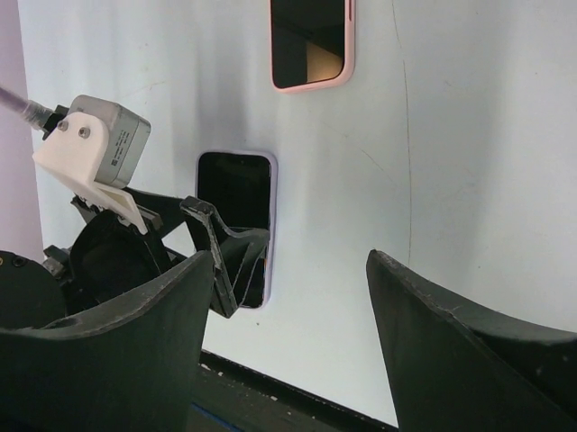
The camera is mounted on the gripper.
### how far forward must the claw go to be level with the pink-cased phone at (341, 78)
about 164 mm

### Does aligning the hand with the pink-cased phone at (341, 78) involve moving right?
yes

